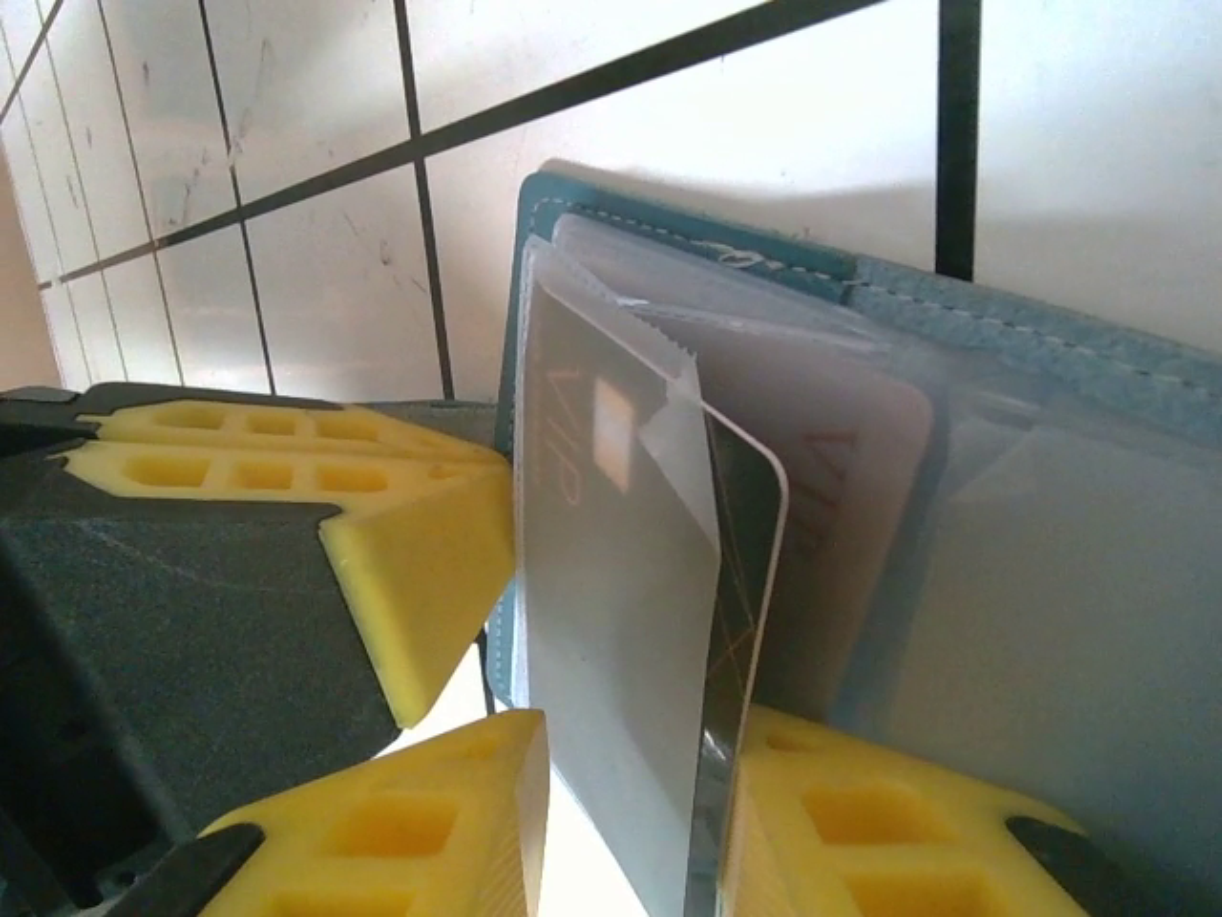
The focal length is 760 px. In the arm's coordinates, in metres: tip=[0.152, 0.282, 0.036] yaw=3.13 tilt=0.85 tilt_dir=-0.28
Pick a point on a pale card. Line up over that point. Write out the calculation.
Pale card: at (850, 516)
Going straight down, the gripper lands at: (652, 730)
Error right in the image: about 0.020 m
Error up in the image: about 0.031 m
Image right, in the arm's axes = (cos(yaw), sin(yaw)) = (cos(3.13), sin(3.13)) = (-1.000, 0.012)
Image up, in the arm's axes = (-sin(yaw), cos(yaw)) = (-0.012, -1.000)
Move = error right * image right + error up * image up = 0.020 * (-1.000, 0.012) + 0.031 * (-0.012, -1.000) = (-0.020, -0.031) m
Goal = tip + move = (0.152, 0.282) + (-0.020, -0.031) = (0.132, 0.251) m
Length of the move = sqrt((-0.020)^2 + (-0.031)^2) = 0.037 m
Already lined up (within 0.02 m)? 0.037 >= 0.02, so no
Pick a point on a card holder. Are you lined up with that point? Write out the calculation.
Card holder: at (1070, 363)
Going straight down, the gripper lands at: (652, 730)
Error right in the image: about 0.037 m
Error up in the image: about 0.048 m
Image right, in the arm's axes = (cos(yaw), sin(yaw)) = (cos(3.13), sin(3.13)) = (-1.000, 0.012)
Image up, in the arm's axes = (-sin(yaw), cos(yaw)) = (-0.012, -1.000)
Move = error right * image right + error up * image up = 0.037 * (-1.000, 0.012) + 0.048 * (-0.012, -1.000) = (-0.038, -0.048) m
Goal = tip + move = (0.152, 0.282) + (-0.038, -0.048) = (0.114, 0.234) m
Length of the move = sqrt((-0.038)^2 + (-0.048)^2) = 0.061 m
Lined up (within 0.02 m)? 0.061 >= 0.02, so no
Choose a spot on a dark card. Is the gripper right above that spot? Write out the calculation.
Dark card: at (739, 593)
Going straight down, the gripper lands at: (652, 730)
Error right in the image: about 0.012 m
Error up in the image: about 0.023 m
Image right, in the arm's axes = (cos(yaw), sin(yaw)) = (cos(3.13), sin(3.13)) = (-1.000, 0.012)
Image up, in the arm's axes = (-sin(yaw), cos(yaw)) = (-0.012, -1.000)
Move = error right * image right + error up * image up = 0.012 * (-1.000, 0.012) + 0.023 * (-0.012, -1.000) = (-0.012, -0.023) m
Goal = tip + move = (0.152, 0.282) + (-0.012, -0.023) = (0.140, 0.259) m
Length of the move = sqrt((-0.012)^2 + (-0.023)^2) = 0.026 m
Lined up (within 0.02 m)? 0.026 >= 0.02, so no
